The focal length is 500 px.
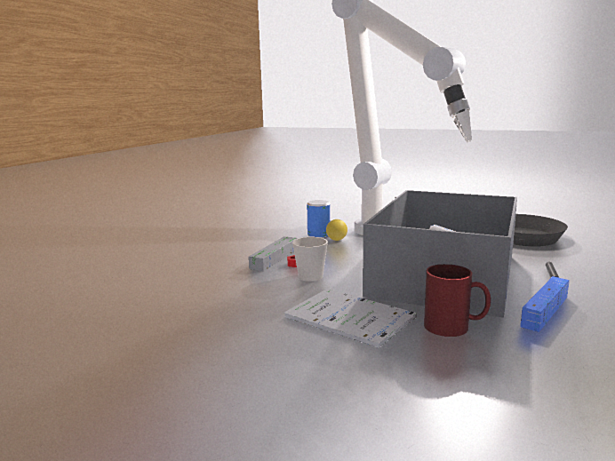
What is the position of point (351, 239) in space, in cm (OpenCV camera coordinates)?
(13.7, 2.8, 154.7)

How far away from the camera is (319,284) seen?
119.4 centimetres

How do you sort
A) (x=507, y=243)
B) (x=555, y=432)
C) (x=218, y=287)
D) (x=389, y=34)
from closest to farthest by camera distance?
(x=555, y=432) < (x=507, y=243) < (x=218, y=287) < (x=389, y=34)

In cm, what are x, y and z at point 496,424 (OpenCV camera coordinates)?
(26.3, 26.9, 68.6)

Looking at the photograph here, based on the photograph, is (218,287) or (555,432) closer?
(555,432)

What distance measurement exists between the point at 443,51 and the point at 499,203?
436 mm

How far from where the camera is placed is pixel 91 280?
1.26m

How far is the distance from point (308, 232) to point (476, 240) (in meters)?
0.68

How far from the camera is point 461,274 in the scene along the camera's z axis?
3.163 ft

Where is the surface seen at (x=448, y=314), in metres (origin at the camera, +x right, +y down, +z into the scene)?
(0.262, 0.157, 0.917)

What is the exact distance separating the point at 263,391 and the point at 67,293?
2.117 ft

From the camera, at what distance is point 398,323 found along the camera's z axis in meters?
0.96

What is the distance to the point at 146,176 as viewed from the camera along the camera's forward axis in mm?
2792

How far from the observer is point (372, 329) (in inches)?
37.25

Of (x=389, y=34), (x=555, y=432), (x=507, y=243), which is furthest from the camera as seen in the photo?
(x=389, y=34)

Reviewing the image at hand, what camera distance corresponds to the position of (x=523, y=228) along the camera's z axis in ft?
5.26

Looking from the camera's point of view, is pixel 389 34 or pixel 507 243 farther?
pixel 389 34

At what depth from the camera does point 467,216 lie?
136.4 cm

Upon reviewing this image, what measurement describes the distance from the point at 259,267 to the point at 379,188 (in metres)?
0.49

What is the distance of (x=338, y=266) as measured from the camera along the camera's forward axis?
1317 mm

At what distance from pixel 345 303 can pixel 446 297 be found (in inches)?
9.27

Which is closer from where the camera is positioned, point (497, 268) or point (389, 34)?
point (497, 268)

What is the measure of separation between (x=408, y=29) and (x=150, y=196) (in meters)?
1.37
